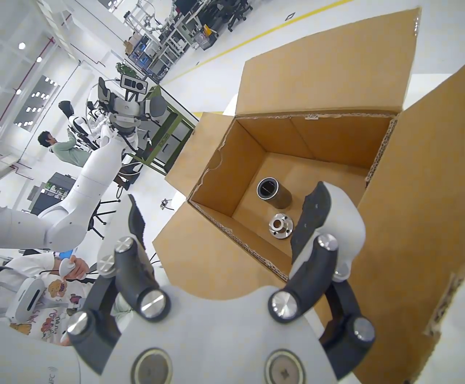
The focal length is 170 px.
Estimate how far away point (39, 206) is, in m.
3.396
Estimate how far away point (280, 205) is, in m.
0.387
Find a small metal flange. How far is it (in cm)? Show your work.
Location: (279, 226)
Endpoints: (274, 236), (288, 216)
Size in pixels = √((288 − 274)² + (236 − 216)²) = 24 px
Physical size ≈ 5.5 cm
Depth = focal length × physical size ÷ size in pixels = 170 × 5.5 ÷ 24 = 39.0 cm
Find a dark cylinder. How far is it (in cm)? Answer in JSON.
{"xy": [274, 192], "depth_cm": 35.1}
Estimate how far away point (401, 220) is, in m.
0.143
